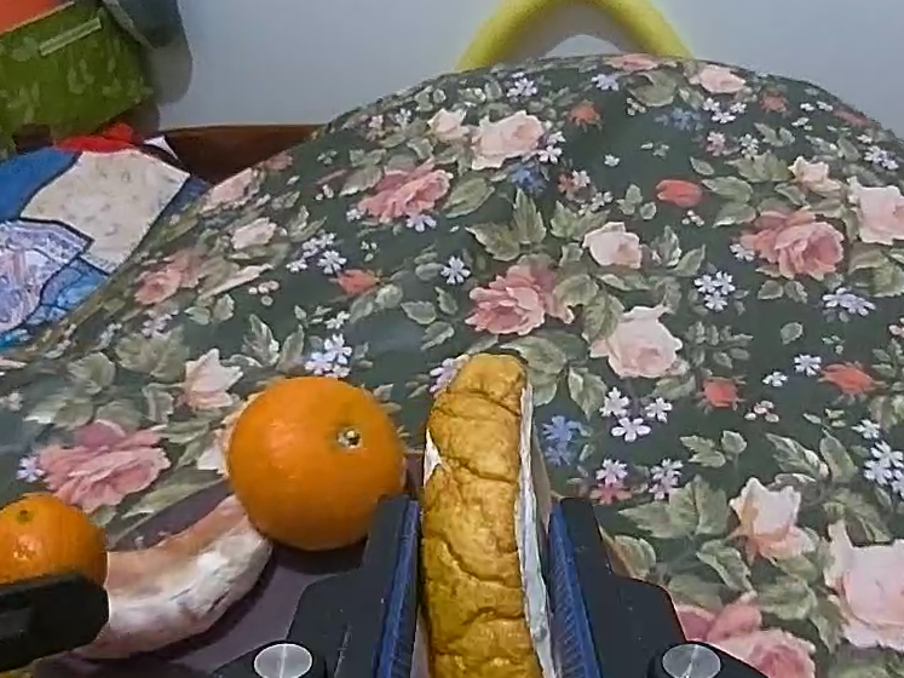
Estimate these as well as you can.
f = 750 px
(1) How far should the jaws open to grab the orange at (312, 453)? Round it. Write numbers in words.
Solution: Six centimetres
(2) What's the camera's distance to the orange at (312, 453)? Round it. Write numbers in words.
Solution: Twenty-four centimetres
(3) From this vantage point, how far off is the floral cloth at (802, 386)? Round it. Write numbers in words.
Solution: Thirty-two centimetres
